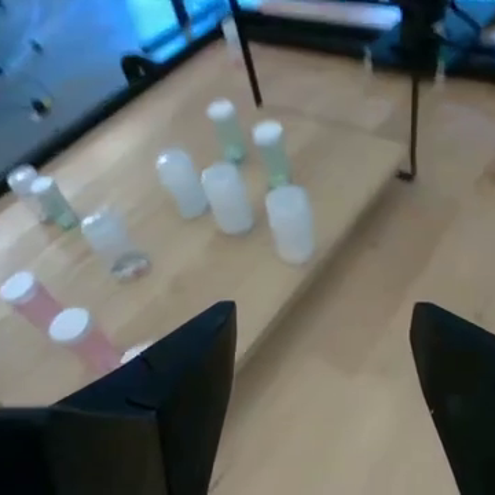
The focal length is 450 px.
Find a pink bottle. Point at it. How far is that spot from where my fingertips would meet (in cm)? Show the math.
Where the fingertips would meet: at (324, 329), depth ≈ 11.0 cm
Pink bottle: at (24, 293), depth ≈ 31.9 cm
Ahead = object depth - fingertip depth = 31.9 - 11.0 = 20.9 cm
Right of the fingertips ≈ -19.7 cm
Down from the fingertips ≈ 1.1 cm
Straight-line distance = √(ahead² + right² + down²) = √(20.9² + (-19.7)² + 1.1²) = 28.7 cm
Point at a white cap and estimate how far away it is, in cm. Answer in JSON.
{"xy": [69, 327], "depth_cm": 29.0}
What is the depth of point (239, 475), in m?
0.312
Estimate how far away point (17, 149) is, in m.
2.390
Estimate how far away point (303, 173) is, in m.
0.443
